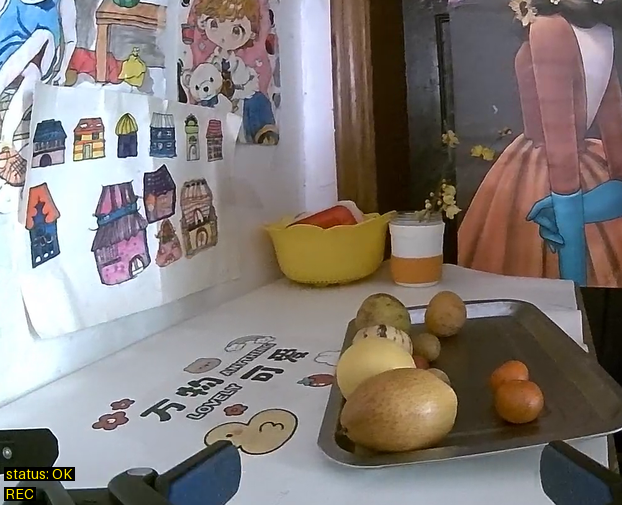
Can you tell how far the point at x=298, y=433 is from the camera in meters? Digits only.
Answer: 0.300
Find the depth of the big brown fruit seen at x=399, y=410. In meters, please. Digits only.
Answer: 0.241
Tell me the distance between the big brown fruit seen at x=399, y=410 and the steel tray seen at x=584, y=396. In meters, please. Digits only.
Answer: 0.148
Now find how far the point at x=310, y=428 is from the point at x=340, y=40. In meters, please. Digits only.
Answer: 0.734
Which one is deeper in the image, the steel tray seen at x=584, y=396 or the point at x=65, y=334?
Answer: point at x=65, y=334
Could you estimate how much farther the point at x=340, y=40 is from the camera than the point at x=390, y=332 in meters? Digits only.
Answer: 0.452
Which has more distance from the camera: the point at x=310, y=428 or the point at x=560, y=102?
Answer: point at x=560, y=102
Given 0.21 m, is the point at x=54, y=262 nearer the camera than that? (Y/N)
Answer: N
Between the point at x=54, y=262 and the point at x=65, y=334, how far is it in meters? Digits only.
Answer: 0.075
